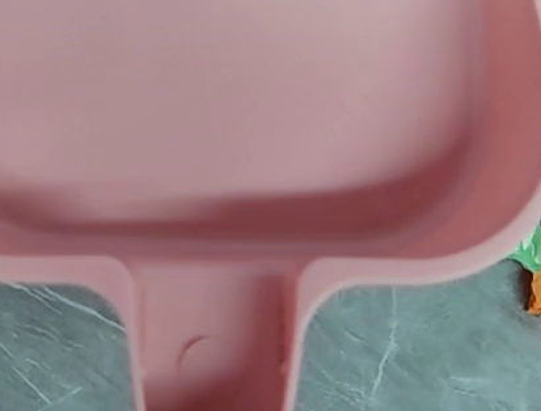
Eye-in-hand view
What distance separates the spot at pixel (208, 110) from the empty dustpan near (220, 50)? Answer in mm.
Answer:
13 mm
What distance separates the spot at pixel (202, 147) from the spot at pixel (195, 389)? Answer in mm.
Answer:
52 mm
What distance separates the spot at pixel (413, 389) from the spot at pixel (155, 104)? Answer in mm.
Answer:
278 mm
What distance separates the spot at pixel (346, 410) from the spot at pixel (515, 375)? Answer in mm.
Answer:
130 mm
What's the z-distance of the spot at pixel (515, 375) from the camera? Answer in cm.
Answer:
34.1 cm
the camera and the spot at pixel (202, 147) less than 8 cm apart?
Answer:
no
